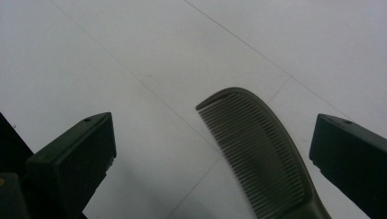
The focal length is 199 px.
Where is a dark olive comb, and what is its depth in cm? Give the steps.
Position in the image: (260, 151)
Edges: (235, 176), (294, 143)
Size in pixels = √((294 - 235)² + (176 - 143)²) = 68 px
True size ≈ 5.4 cm
Depth = focal length × true size / size in pixels = 199 × 5.4 / 68 = 15.8 cm
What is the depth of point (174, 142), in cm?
16.7
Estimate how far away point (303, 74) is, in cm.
17.5
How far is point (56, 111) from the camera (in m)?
0.181
